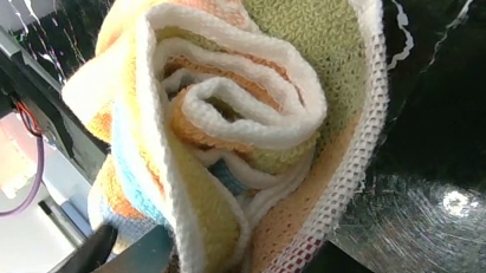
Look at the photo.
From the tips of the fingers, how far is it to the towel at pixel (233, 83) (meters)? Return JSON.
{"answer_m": 0.065}

